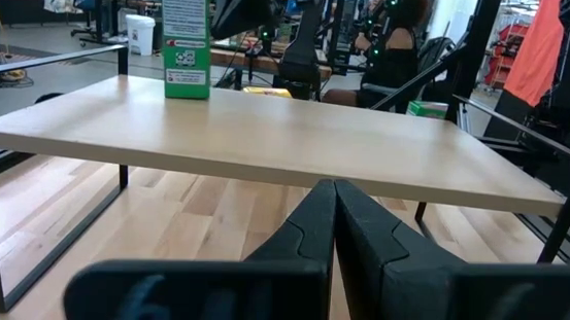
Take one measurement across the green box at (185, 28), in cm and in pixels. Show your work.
Actual size ~ 4.0 cm
Edges: (162, 29), (208, 28)
Apparent size = sqrt((208 - 162)**2 + (29 - 28)**2) = 46 px
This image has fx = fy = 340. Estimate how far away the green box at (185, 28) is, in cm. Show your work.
Depth = focal length * actual size / apparent size = 340 * 4.0 / 46 = 29.6 cm
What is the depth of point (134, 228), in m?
0.364
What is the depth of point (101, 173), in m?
0.453
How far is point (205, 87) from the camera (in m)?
0.335
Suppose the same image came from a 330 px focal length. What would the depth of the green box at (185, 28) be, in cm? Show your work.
Depth = focal length * actual size / apparent size = 330 * 4.0 / 46 = 28.7 cm
